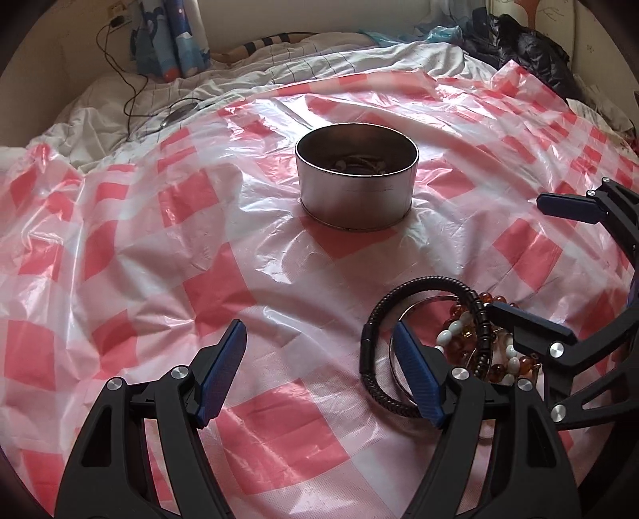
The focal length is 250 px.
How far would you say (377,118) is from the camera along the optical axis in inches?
10.62

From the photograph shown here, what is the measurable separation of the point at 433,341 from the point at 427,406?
0.068 m

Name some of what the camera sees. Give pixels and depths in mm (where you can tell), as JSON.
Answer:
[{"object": "round metal tin", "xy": [357, 175]}, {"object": "rumpled white quilt", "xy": [119, 119]}, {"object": "black braided bracelet", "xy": [371, 359]}, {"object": "red-and-white checked plastic sheet", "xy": [199, 260], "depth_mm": 179}, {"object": "black cable", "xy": [133, 96]}, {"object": "thin metal bangle", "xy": [424, 301]}]

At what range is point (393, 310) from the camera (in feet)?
0.469

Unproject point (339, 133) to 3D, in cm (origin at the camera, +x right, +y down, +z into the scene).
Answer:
(2.1, -11.9, 20.9)

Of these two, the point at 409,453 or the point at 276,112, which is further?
the point at 276,112

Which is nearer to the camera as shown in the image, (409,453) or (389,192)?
(409,453)

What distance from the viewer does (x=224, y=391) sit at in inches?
3.26

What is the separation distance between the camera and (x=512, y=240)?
15.7cm

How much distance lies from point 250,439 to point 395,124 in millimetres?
330

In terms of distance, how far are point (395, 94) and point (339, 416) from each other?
495 millimetres

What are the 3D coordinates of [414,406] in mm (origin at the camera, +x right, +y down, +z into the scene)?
(49, 73, 101)

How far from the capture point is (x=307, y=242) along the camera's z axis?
177 mm

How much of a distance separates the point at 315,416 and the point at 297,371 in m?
0.029

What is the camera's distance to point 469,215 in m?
0.179

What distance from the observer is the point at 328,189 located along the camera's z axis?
0.162m

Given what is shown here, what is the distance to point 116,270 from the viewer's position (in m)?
0.165

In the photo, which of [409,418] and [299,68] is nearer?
[409,418]
